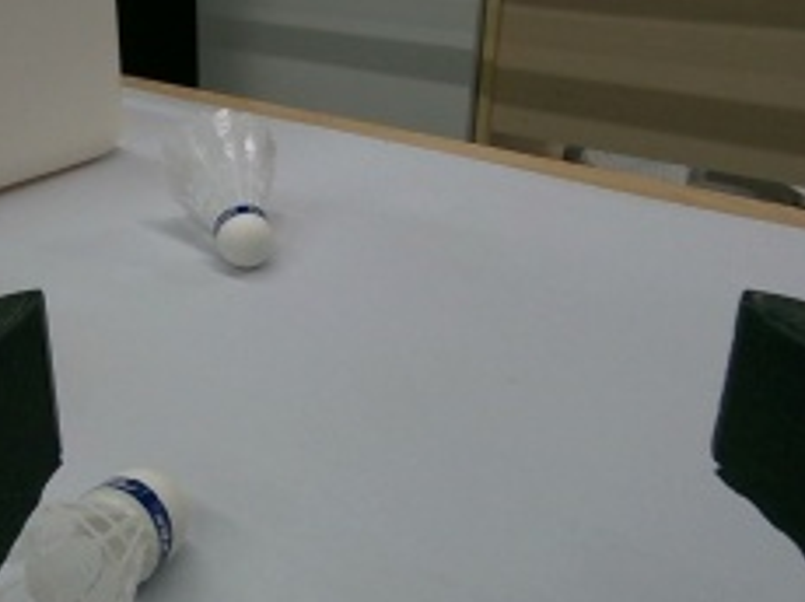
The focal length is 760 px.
**After exchanging the two side halves of this picture, would the right half contain the white shuttlecock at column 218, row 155?
A. no B. yes**
B. yes

**Turned upside down by a half turn, would the image show the white shuttlecock in its left half?
A. yes B. no**
B. no

